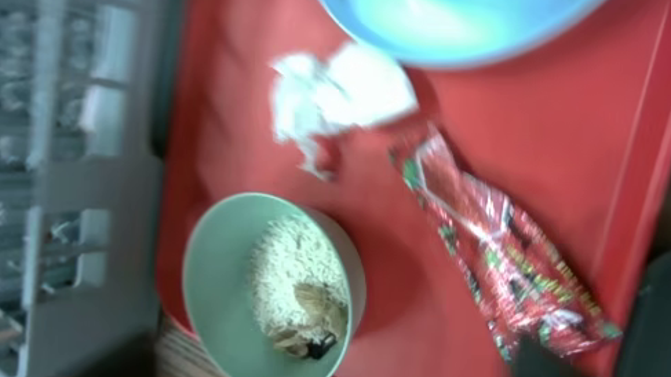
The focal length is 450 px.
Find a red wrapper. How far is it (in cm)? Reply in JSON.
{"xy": [533, 300], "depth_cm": 22.0}
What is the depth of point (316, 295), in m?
0.27
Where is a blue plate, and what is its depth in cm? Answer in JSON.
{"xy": [441, 29], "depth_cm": 24.1}
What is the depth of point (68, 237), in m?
0.30
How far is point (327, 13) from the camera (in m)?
0.28
